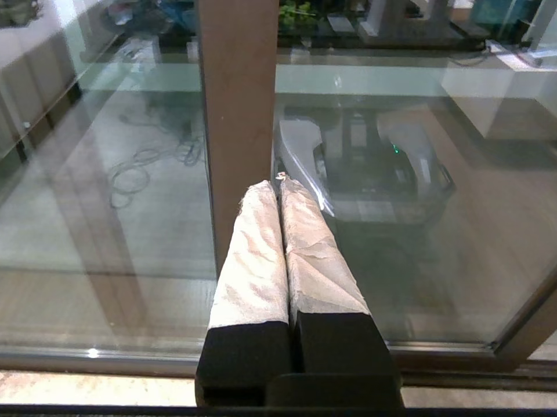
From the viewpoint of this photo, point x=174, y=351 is 90.6 cm away.
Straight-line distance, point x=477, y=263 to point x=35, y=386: 103.8 cm.
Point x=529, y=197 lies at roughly 64.4 cm from the camera.
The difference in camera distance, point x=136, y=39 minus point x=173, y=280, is -32.3 cm.
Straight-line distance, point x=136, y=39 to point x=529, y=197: 63.4 cm.
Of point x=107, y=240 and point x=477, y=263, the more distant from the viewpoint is point x=477, y=263.
